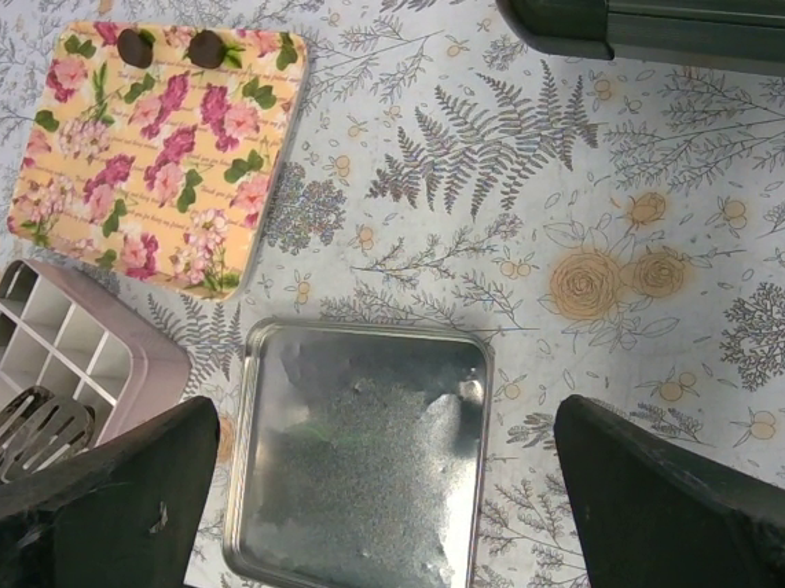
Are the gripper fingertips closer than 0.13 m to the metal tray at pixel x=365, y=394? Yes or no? no
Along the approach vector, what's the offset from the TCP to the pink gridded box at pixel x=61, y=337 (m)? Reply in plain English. The approach-axis offset between the TCP and the pink gridded box at pixel x=61, y=337 is 0.214 m.
